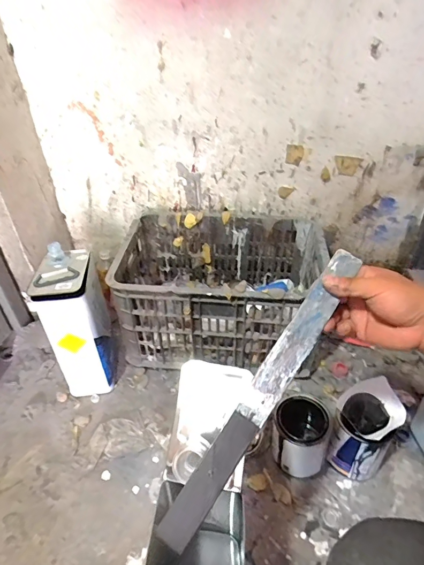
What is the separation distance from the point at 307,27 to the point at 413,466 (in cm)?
93.8

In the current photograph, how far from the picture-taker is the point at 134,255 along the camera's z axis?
0.982m

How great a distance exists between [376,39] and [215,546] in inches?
39.68

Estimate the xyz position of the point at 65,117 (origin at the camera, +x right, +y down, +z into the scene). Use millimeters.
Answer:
(-371, -417, 952)

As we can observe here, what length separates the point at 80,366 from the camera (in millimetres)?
852

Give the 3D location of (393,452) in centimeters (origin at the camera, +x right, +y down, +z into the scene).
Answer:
(38.7, 36.4, 80.5)

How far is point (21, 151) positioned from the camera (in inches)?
36.51

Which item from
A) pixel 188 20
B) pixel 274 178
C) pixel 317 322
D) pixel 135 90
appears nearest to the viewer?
pixel 317 322

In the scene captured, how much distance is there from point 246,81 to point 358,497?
91.0 centimetres

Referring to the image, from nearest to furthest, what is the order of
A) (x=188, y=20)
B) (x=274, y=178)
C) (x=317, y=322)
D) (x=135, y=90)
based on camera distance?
1. (x=317, y=322)
2. (x=188, y=20)
3. (x=135, y=90)
4. (x=274, y=178)

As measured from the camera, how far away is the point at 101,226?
1167 millimetres

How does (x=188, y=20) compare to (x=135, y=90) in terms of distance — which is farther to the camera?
(x=135, y=90)

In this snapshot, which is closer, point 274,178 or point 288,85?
point 288,85

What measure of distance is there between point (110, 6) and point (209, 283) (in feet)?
2.365

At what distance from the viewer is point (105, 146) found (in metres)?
0.994

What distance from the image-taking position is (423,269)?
1103 millimetres

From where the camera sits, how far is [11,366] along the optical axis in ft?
3.351

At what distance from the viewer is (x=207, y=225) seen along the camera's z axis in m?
1.043

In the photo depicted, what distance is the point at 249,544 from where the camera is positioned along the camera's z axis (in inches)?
25.90

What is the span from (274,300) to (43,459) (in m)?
0.592

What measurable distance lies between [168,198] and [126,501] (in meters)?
0.753

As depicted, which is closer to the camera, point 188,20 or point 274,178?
point 188,20

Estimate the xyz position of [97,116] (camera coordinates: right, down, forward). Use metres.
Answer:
(-0.287, -0.416, 0.947)
